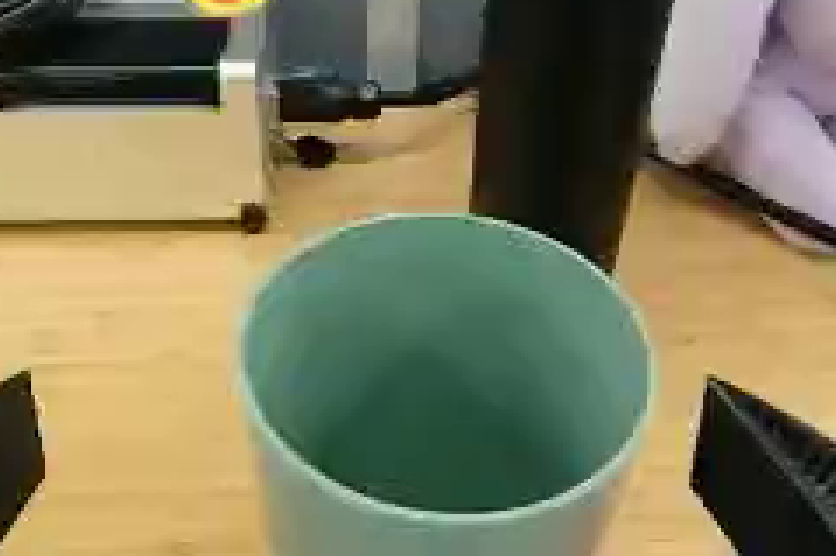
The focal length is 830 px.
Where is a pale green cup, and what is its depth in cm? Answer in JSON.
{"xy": [445, 365], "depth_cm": 23.6}
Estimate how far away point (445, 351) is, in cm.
23.4
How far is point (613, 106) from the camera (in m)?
0.330
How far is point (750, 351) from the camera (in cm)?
41.3
